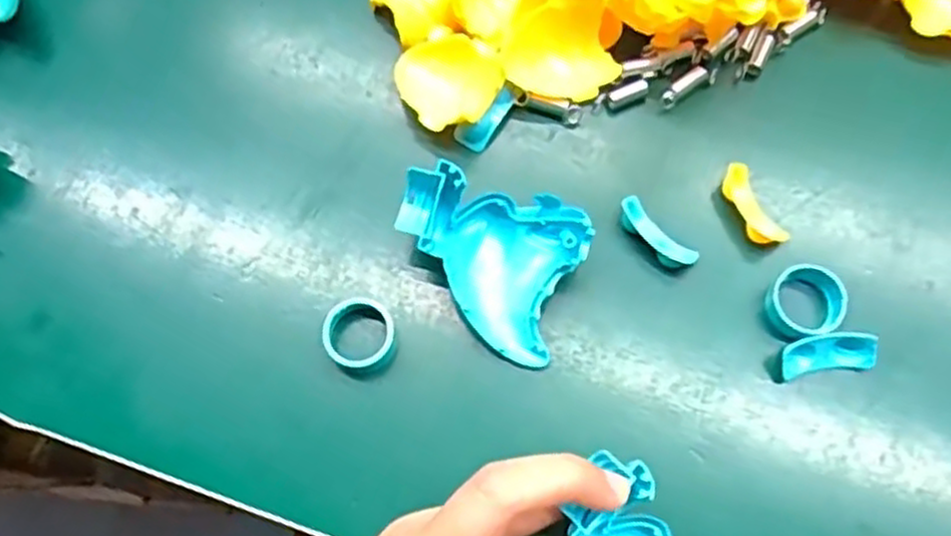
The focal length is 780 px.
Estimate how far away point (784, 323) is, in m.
0.273
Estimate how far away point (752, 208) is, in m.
0.289
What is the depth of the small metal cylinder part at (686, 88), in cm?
31.3
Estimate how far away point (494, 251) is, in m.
0.263
